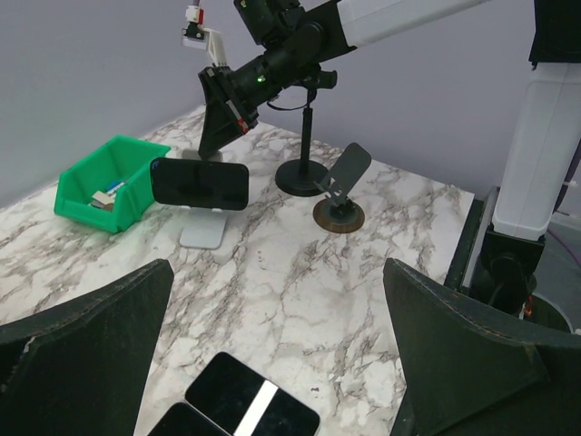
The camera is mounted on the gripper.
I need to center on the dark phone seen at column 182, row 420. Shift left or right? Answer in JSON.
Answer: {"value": "left"}
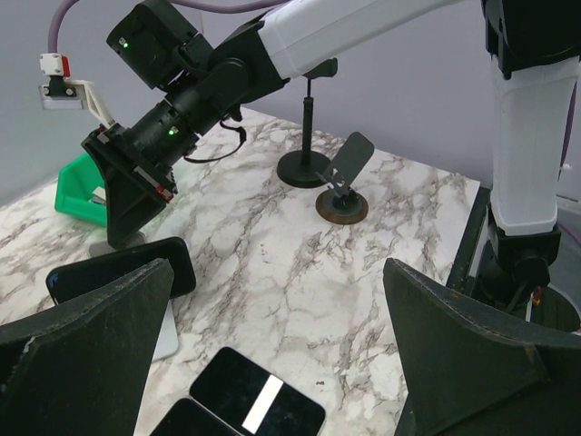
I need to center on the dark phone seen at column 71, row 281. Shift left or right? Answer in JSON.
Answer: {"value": "left"}
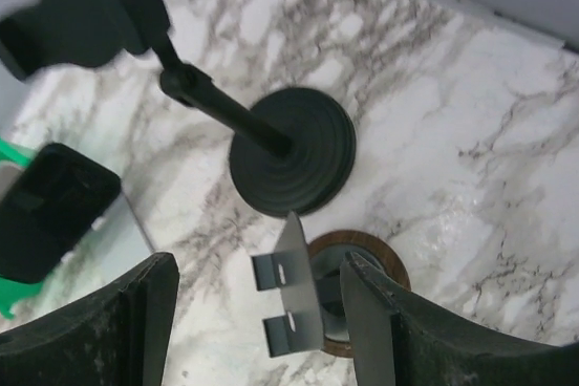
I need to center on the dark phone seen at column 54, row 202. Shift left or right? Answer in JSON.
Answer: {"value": "left"}
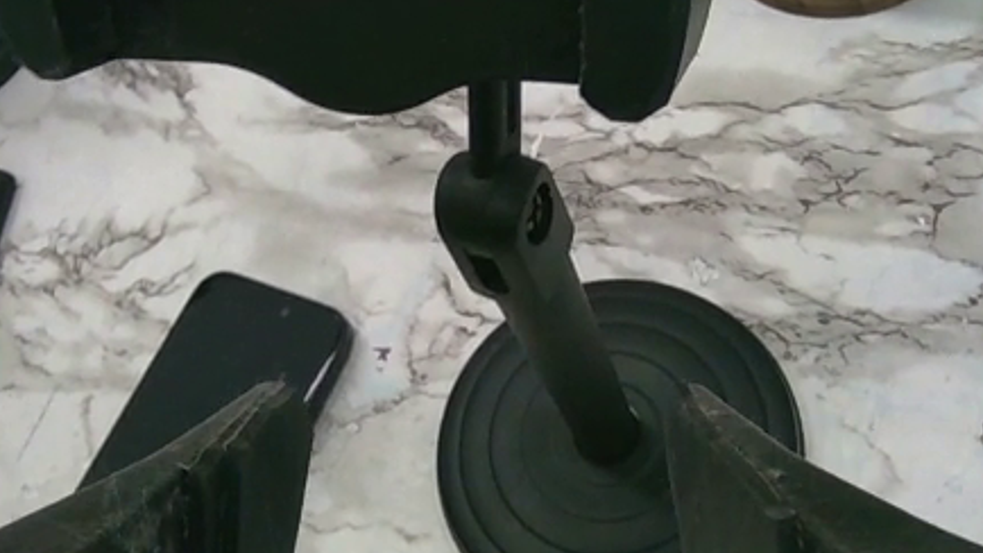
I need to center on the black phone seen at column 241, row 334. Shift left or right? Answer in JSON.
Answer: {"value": "left"}
